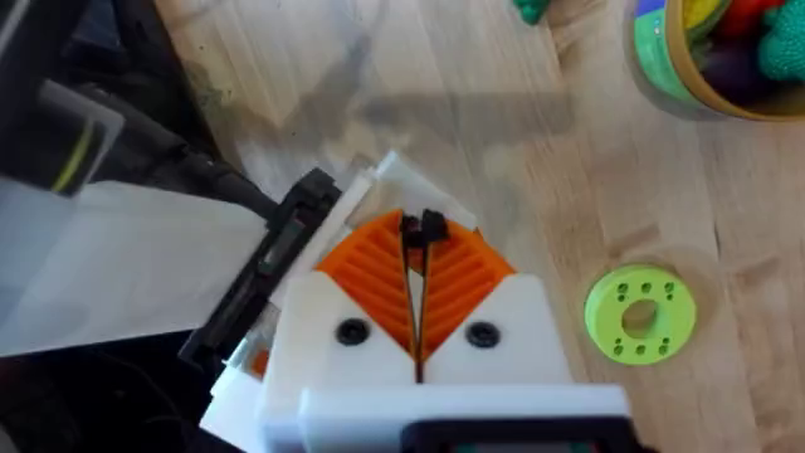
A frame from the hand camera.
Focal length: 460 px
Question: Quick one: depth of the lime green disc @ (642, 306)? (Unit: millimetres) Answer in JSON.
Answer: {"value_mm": 412}

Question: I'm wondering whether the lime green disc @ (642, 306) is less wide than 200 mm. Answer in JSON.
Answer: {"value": true}

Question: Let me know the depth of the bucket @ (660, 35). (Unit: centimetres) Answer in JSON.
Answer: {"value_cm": 30.4}

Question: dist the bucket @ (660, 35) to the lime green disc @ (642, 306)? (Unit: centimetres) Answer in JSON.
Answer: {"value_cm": 23.1}

